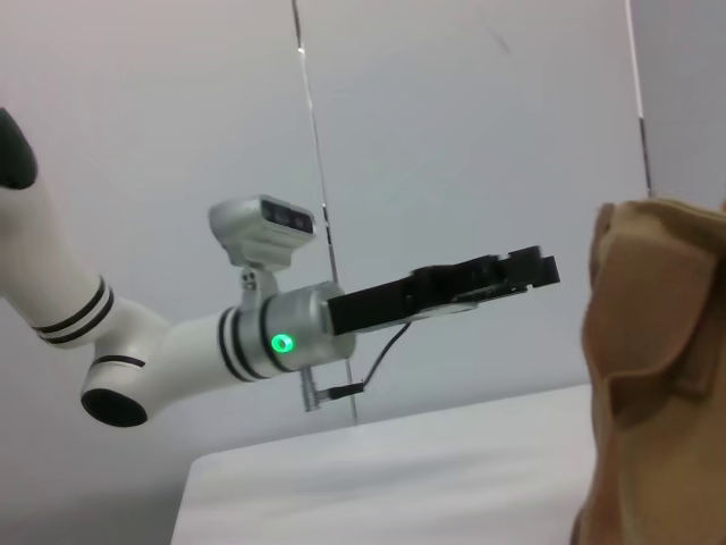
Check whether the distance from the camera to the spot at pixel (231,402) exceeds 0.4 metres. Yes
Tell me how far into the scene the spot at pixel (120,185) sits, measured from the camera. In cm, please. 78.0 centimetres
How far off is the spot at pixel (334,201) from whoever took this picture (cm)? 81.8 centimetres
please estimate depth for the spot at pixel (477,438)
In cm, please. 75.1 centimetres
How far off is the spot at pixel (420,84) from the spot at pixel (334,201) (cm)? 17.4 centimetres
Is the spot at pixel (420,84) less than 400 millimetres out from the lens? No
